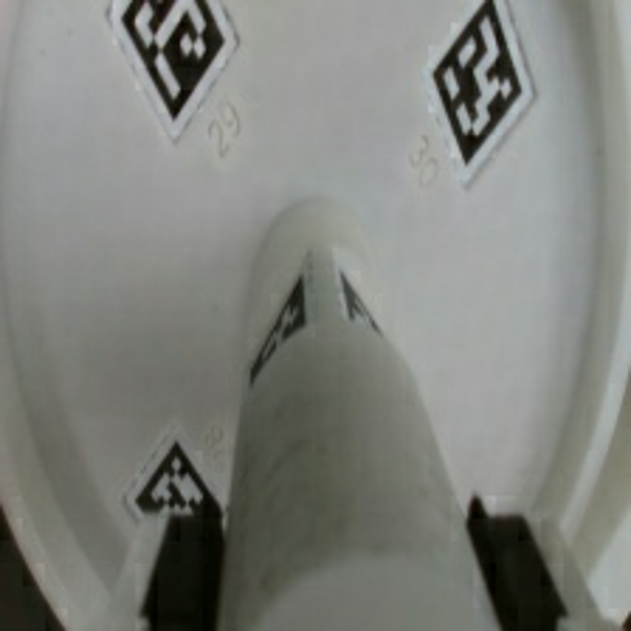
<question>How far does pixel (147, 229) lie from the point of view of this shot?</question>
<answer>0.134 m</answer>
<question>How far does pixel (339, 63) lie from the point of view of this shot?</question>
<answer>0.128 m</answer>
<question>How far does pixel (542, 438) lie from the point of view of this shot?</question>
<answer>0.163 m</answer>
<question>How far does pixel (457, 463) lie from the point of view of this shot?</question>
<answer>0.164 m</answer>
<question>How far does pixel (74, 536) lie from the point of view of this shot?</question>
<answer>0.153 m</answer>
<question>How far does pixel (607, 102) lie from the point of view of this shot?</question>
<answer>0.131 m</answer>
